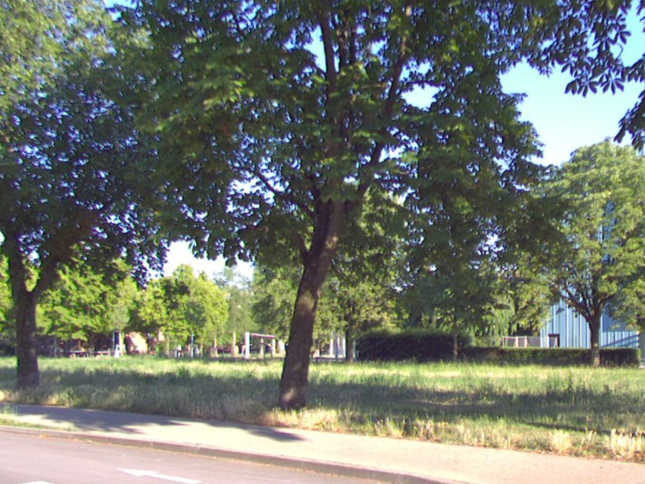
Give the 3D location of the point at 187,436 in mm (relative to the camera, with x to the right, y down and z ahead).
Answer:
(-1880, 2670, 10988)

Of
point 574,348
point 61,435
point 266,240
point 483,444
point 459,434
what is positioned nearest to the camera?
point 483,444

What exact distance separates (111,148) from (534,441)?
45.5ft

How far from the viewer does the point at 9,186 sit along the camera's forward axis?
16.9 m

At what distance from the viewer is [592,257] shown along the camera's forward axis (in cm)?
3318

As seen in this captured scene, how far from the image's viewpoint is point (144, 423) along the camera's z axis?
13.1 metres

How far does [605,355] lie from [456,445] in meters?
34.3

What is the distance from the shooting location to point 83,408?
53.9ft

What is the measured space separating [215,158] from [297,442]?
6.30 metres

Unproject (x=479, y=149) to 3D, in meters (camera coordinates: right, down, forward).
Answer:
(2.23, -1.26, 10.84)

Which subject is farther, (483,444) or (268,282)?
(268,282)

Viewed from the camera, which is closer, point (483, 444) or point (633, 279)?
point (483, 444)

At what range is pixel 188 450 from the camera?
9.84m

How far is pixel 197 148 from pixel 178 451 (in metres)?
4.31

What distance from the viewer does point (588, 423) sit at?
10605 millimetres

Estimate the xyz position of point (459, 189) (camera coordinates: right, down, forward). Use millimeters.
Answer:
(2051, -773, 11442)

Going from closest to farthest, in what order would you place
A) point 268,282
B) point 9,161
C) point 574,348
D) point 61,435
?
point 61,435 < point 9,161 < point 268,282 < point 574,348

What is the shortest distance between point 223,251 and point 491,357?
35269mm

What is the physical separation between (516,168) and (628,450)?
5753mm

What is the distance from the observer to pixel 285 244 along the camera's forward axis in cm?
1537

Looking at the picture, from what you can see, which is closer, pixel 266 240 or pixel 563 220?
pixel 563 220

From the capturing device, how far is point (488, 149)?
10765 mm

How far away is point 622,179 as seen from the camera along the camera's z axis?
33.2 m
